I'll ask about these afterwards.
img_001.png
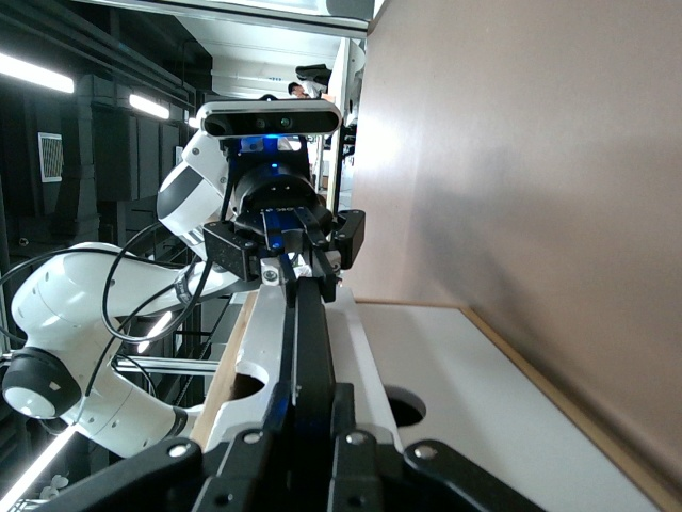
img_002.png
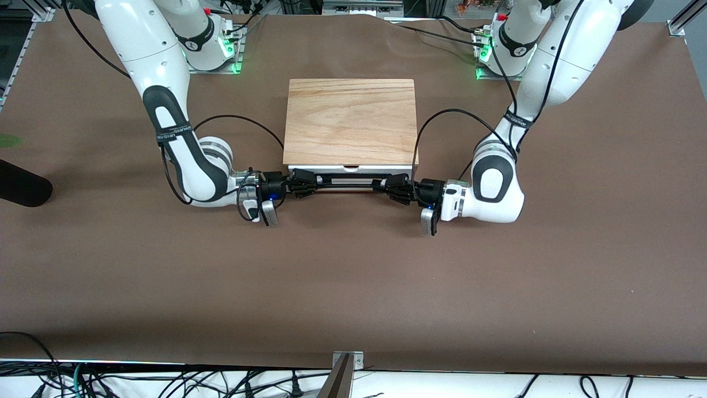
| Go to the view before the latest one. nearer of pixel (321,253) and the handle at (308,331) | The handle at (308,331) |
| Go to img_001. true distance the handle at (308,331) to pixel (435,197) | 0.37 m |
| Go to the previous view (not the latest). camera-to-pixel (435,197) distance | 0.51 m |
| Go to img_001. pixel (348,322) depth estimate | 0.27 m |
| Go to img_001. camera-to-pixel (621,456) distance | 0.18 m |
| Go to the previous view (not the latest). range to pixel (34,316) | 0.49 m |
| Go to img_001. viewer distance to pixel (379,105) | 0.93 m |
